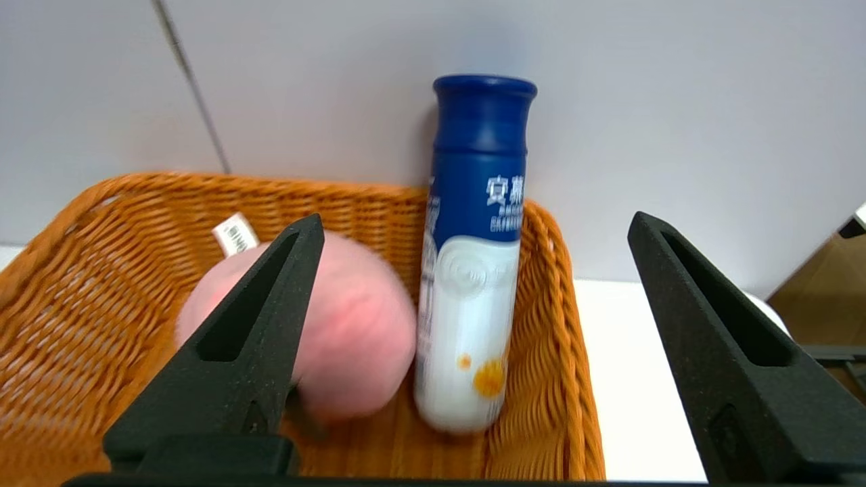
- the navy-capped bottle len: 0.172 m
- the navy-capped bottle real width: 0.047 m
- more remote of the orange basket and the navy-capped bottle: the orange basket
